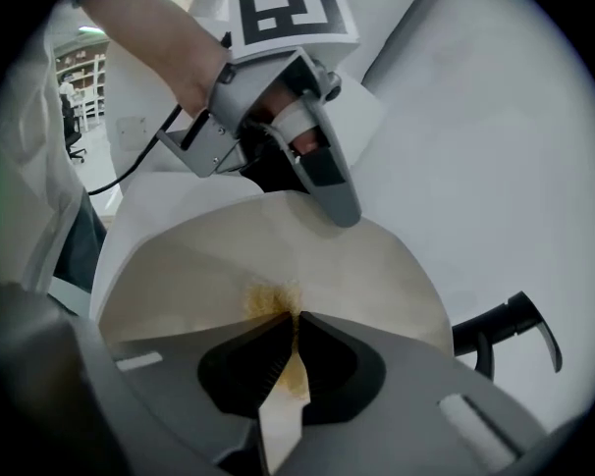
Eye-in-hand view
[request] If you stretched a string from the yellow sponge located at (270,301) straight to the point at (415,312), how long would it be?
[reply] 16.4 cm
[request] If you stretched a string from the point at (381,203) straight to the point at (399,292), how long would it be?
[reply] 20.8 cm
[request] If you stretched a string from the point at (405,238) straight to the point at (216,195), how long would it be?
[reply] 33.7 cm
[request] If you stretched a string from the point at (287,146) straight to the point at (269,295), how long would it be?
[reply] 11.0 cm
